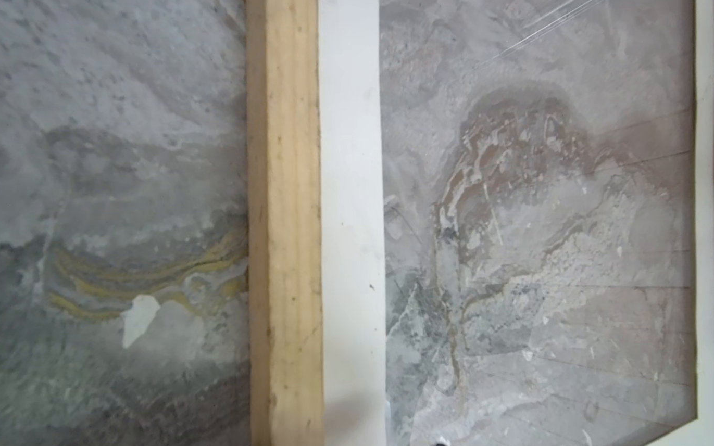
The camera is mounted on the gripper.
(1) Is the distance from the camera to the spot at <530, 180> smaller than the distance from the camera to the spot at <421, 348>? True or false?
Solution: False
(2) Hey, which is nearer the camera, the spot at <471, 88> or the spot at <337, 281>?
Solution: In the comparison between the spot at <471, 88> and the spot at <337, 281>, the closer to the camera is the spot at <337, 281>.
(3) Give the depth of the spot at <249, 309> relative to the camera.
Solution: The distance between the lens and the spot at <249, 309> is 96 mm.
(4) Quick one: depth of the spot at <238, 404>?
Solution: From the look of it, the spot at <238, 404> is 94 mm from the camera.
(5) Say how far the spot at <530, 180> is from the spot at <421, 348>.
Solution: Between the spot at <530, 180> and the spot at <421, 348>, the distance is 93 mm.
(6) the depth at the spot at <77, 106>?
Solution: The spot at <77, 106> sits 84 mm from the camera.
